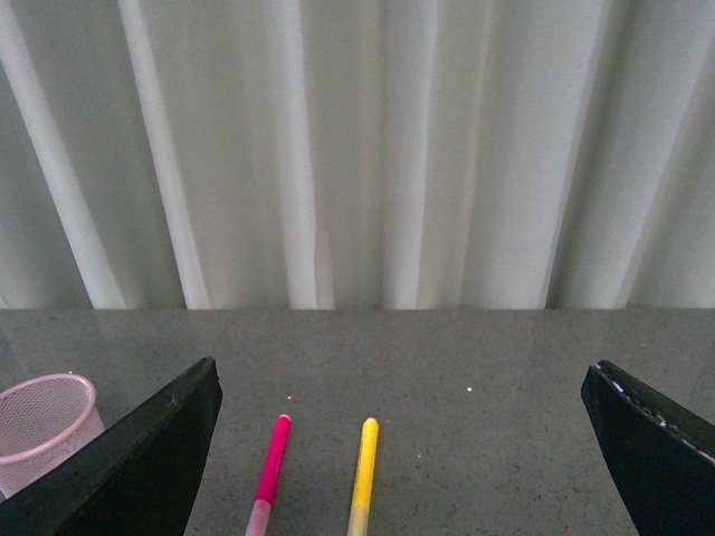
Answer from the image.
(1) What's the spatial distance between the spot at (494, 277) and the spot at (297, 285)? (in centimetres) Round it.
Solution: 28 cm.
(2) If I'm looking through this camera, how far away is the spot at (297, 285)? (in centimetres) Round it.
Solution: 64 cm.
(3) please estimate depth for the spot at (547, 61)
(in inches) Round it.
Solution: 19 in.
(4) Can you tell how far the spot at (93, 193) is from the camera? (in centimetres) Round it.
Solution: 57 cm.
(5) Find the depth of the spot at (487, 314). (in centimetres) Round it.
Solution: 63 cm.
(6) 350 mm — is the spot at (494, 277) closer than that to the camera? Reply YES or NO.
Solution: NO.
